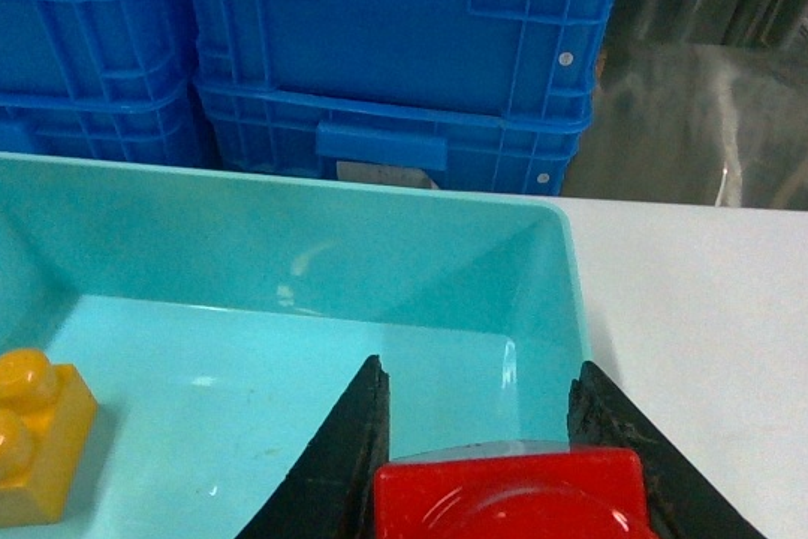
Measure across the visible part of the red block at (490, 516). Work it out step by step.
True size ≈ 3.1 cm
Opposite edges: (374, 516), (648, 516)
Size in the image = 648 − 374 = 274 px
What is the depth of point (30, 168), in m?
0.309
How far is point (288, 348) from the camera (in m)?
0.346
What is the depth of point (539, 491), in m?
0.064
